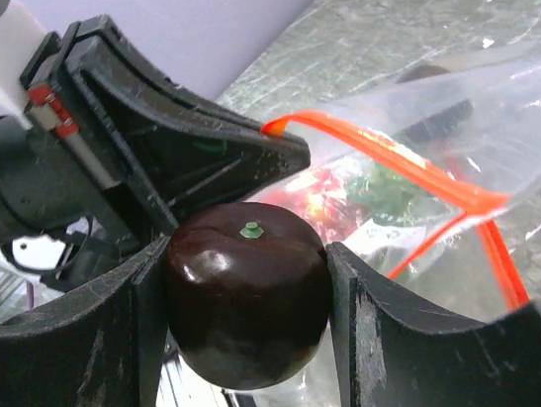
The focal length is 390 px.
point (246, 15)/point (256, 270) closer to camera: Point (256, 270).
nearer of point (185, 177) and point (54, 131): Point (54, 131).
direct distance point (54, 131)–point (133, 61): 47 millimeters.
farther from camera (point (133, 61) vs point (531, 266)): Point (531, 266).
